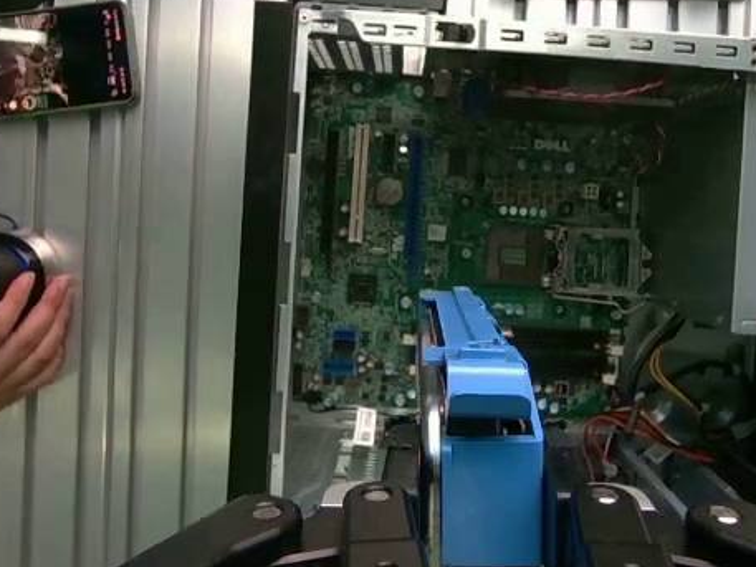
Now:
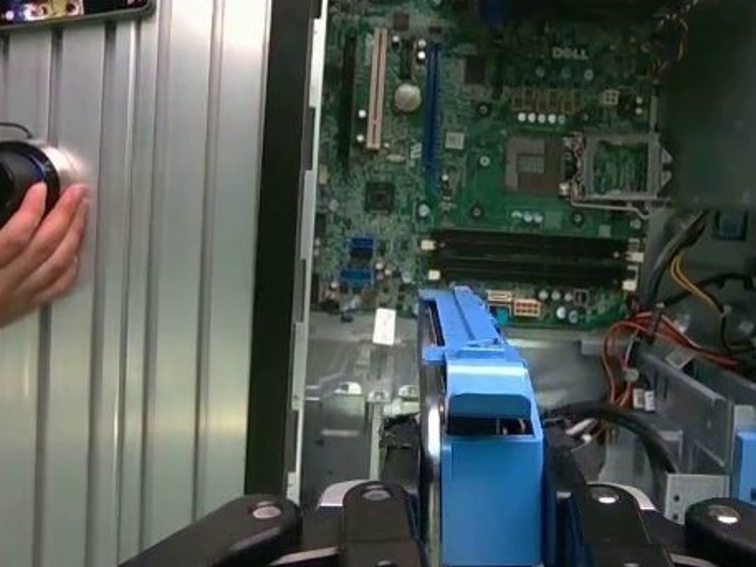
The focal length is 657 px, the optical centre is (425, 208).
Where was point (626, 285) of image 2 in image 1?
[606, 378]
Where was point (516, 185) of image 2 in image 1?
[498, 277]
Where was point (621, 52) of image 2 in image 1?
[602, 144]
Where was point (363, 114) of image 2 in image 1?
[345, 209]
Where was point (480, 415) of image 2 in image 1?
moved
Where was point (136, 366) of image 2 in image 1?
[121, 453]
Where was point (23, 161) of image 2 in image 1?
[7, 253]
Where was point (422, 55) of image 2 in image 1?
[404, 149]
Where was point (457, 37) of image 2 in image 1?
[439, 128]
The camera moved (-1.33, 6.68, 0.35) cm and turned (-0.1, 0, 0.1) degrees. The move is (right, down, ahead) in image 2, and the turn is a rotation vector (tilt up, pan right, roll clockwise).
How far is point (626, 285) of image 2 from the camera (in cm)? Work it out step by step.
Same point in image 1: (606, 378)
Lens distortion: small
Corrected for the turn = (606, 378) rotated by (0.1, 0, -0.1) degrees = (606, 376)
Shift in y = 376 - 285 = 91 px
Pixels from centre = 376 - 208 = 168 px
Depth = (focal length · move down - pixels from centre · move ahead) / shift = (657 · 6.68 - 168 · 0.35) / 91 = (4388.76 - 58.8) / 91 = 4329.96 / 91 = 47.6 cm
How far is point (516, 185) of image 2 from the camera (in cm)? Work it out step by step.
Same point in image 1: (498, 277)
Lens distortion: small
Corrected for the turn = (498, 277) rotated by (0.1, 0, -0.1) degrees = (498, 276)
Shift in y = 276 - 185 = 91 px
Pixels from centre = 276 - 208 = 68 px
Depth = (focal length · move down - pixels from centre · move ahead) / shift = (657 · 6.68 - 68 · 0.35) / 91 = (4388.76 - 23.8) / 91 = 4364.96 / 91 = 48.0 cm
